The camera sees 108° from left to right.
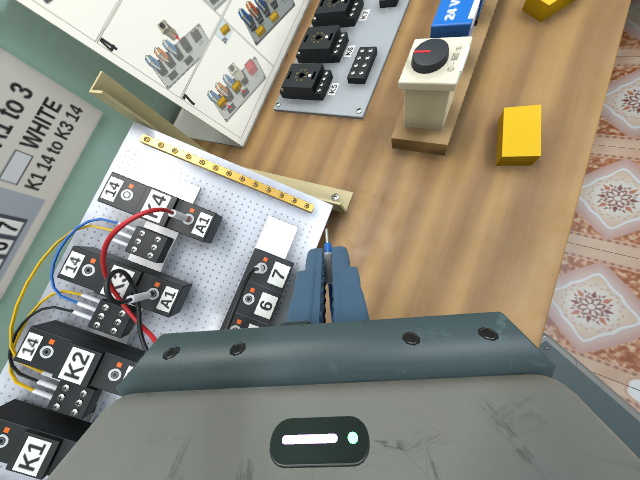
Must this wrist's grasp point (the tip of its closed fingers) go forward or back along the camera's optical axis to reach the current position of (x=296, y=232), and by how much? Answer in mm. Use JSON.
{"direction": "forward", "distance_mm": 96}

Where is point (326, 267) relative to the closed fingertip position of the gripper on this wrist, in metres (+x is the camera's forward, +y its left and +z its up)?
(-0.001, 0.001, -0.005)

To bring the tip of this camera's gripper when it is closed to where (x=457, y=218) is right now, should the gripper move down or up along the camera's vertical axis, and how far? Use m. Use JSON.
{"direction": "up", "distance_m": 0.036}

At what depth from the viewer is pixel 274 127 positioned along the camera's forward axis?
1.186ft

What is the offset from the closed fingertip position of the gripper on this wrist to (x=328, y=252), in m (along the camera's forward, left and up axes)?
(0.003, 0.000, 0.005)

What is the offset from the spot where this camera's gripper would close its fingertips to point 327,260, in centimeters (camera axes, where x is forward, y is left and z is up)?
(0.1, 0.1, 0.0)

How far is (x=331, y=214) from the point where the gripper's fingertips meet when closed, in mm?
137

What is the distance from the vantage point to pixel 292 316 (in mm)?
98

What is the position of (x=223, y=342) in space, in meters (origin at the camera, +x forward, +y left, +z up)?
(0.072, 0.030, -0.032)

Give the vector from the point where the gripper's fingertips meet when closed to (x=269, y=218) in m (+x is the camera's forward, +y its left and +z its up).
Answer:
(0.093, 0.061, 0.038)

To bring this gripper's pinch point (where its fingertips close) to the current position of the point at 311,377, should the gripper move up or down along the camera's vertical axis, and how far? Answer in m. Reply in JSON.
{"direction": "down", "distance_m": 0.020}

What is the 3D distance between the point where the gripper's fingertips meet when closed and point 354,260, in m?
0.110

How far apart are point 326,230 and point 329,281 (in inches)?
1.53

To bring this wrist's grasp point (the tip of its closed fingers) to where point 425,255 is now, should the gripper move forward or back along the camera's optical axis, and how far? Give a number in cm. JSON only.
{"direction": "forward", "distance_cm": 8.0}

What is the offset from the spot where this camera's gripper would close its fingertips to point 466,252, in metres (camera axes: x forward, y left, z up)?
(0.068, -0.140, 0.002)

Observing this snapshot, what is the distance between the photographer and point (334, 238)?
282 mm

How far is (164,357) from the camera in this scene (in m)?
0.069

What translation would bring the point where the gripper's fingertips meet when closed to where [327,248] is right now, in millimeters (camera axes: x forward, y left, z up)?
(4, 1, 8)
